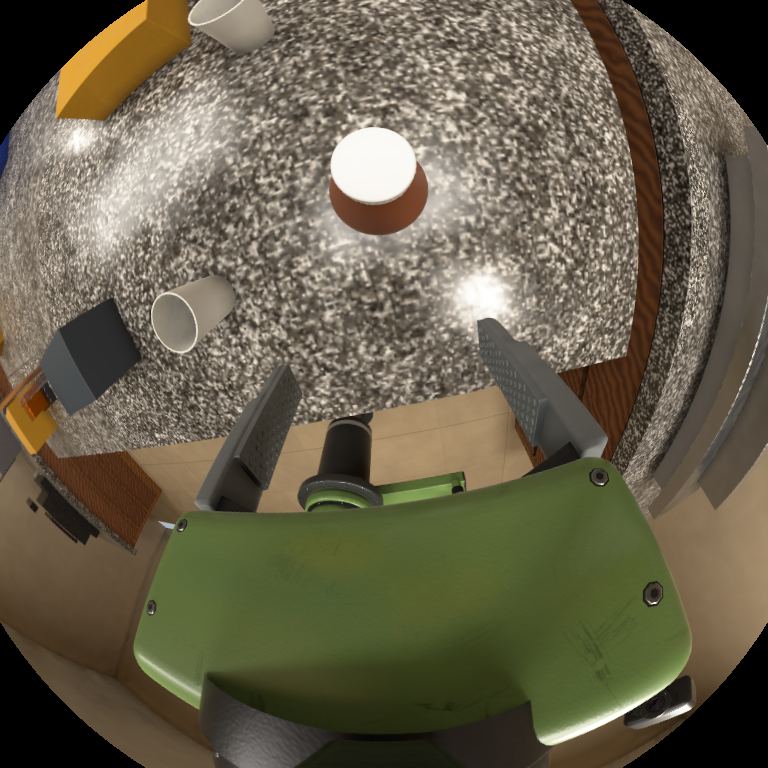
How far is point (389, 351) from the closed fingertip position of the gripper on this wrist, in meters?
0.184

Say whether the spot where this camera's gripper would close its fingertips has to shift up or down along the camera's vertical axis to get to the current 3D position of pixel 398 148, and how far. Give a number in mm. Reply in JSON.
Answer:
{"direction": "up", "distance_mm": 77}

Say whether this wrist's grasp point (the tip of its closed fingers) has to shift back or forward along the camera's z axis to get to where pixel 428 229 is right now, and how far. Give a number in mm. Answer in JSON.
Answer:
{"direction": "forward", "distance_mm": 102}

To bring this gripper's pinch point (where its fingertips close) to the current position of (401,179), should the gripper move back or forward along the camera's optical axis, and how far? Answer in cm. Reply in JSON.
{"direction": "back", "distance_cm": 6.1}

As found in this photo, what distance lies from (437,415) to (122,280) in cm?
154.7

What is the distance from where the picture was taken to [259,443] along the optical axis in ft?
0.342

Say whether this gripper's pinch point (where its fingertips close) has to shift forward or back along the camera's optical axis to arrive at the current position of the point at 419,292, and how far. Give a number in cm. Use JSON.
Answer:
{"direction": "forward", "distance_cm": 14.1}

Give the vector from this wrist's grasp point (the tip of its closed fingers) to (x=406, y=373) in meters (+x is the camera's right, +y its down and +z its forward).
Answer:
(0.029, 0.000, 0.200)

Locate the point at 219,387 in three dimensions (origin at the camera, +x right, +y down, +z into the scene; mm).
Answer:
(-248, 5, 359)

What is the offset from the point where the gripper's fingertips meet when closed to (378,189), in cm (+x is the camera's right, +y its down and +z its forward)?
(-0.2, -6.2, -5.8)

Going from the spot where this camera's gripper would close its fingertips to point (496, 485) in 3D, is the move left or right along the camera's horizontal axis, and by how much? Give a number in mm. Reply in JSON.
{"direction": "right", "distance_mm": 22}

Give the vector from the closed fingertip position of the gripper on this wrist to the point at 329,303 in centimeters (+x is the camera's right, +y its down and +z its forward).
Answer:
(-6.1, -7.7, 14.8)

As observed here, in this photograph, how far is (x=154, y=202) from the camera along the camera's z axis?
0.202m

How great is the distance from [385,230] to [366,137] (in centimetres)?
8.9

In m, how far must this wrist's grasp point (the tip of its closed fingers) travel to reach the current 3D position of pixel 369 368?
0.197

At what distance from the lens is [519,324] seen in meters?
0.304

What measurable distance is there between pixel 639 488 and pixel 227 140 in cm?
128.3

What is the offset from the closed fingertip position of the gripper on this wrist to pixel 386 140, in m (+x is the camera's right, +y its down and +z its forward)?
(0.001, -0.080, -0.070)

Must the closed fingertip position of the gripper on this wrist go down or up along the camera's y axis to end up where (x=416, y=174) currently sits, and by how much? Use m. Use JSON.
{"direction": "up", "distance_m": 0.111}

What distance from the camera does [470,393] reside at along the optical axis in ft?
4.901
